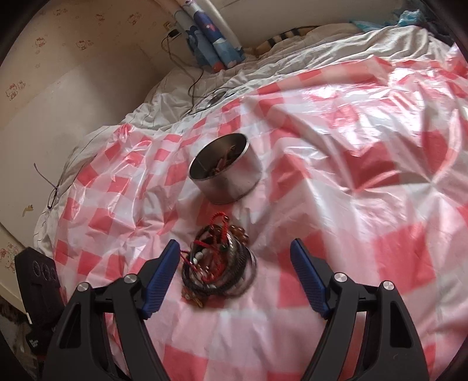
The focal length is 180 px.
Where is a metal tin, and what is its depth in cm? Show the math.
Position in the image: (236, 180)
Edges: (199, 189), (253, 150)
Span in the image = √((253 − 199)² + (189 − 150)²) = 67 px
Physical span ≈ 8.7 cm
Depth = focal length × physical span / span in the image = 180 × 8.7 / 67 = 23.4 cm
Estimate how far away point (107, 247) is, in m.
0.318
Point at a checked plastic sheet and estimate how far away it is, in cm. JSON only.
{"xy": [361, 147], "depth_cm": 16.4}
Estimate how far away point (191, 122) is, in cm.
59.2
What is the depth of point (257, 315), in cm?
12.8
